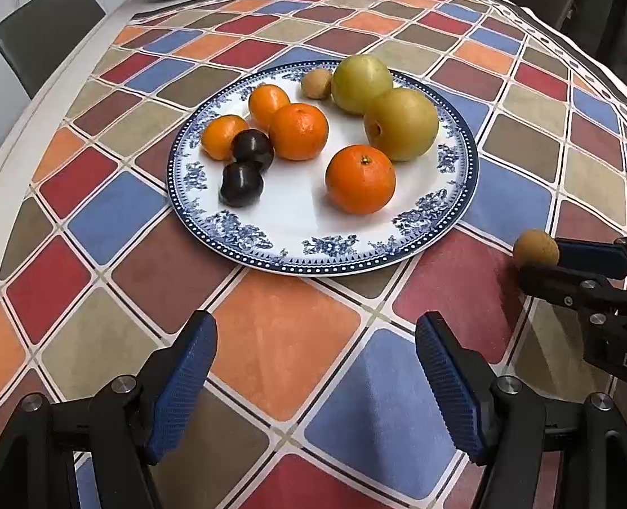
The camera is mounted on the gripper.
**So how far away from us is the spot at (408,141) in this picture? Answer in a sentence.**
The estimated depth of the spot at (408,141) from the camera is 20.0 centimeters.

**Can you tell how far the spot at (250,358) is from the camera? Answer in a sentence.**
From where the picture was taken, the spot at (250,358) is about 16.5 centimeters away.

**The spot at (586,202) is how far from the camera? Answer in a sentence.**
The estimated depth of the spot at (586,202) from the camera is 20.4 centimeters.

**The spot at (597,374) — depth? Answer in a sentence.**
The spot at (597,374) lies at roughly 14.0 centimeters from the camera.

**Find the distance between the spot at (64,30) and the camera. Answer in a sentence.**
Relative to the camera, the spot at (64,30) sits at a depth of 54.6 centimeters.

